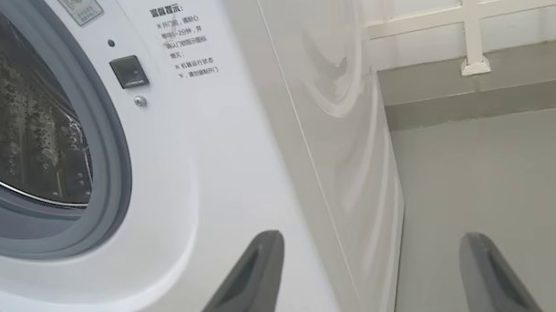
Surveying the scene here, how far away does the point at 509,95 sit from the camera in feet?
3.43

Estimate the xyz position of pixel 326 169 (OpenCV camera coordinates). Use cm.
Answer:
(4.7, 1.3, 43.1)

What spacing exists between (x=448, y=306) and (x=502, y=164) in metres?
0.41

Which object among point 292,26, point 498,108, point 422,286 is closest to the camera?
point 292,26

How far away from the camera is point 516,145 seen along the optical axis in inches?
37.10

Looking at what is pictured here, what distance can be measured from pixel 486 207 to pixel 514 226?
77 mm

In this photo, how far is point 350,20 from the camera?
0.62 meters

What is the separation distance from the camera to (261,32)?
13.51 inches

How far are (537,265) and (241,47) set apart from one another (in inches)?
23.22

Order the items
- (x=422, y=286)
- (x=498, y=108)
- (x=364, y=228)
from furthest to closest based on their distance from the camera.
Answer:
(x=498, y=108), (x=422, y=286), (x=364, y=228)

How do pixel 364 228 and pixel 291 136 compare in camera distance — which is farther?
pixel 364 228

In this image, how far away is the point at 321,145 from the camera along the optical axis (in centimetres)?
43.1

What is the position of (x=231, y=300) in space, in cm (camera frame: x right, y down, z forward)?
(-0.9, 2.8, 8.6)

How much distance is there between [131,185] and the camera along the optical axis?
1.407 feet

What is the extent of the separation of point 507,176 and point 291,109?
0.67m

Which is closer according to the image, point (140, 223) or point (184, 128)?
point (184, 128)

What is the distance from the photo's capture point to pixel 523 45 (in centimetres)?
122.3

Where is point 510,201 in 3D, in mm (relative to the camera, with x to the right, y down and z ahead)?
(440, 83, 787)

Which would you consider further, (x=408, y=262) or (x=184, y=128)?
(x=408, y=262)

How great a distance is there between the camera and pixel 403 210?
2.849 feet

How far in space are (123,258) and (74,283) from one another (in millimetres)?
88

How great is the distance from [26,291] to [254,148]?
1.264 ft

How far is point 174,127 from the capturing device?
0.37 meters
